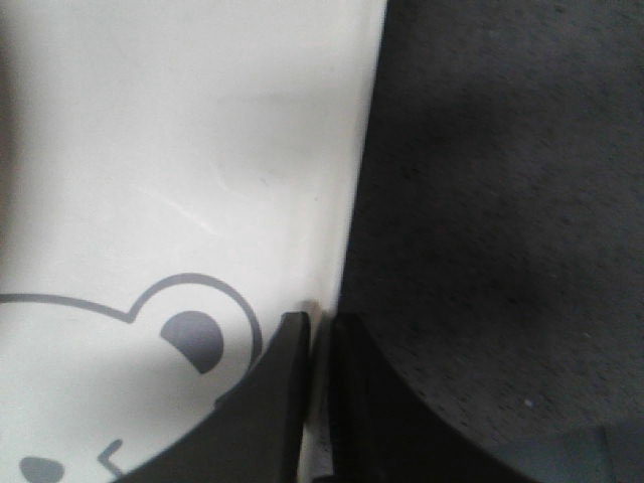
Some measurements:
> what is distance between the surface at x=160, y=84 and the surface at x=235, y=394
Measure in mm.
96 mm
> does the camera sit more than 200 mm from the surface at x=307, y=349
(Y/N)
N.
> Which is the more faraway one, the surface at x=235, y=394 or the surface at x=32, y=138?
The surface at x=32, y=138 is further away.
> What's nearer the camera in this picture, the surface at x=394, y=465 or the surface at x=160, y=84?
It's the surface at x=394, y=465.
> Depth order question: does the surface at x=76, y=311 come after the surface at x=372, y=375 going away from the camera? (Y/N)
Y.
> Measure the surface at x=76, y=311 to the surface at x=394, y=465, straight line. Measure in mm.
I get 116 mm.
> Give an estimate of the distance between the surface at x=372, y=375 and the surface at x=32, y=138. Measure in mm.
About 116 mm.
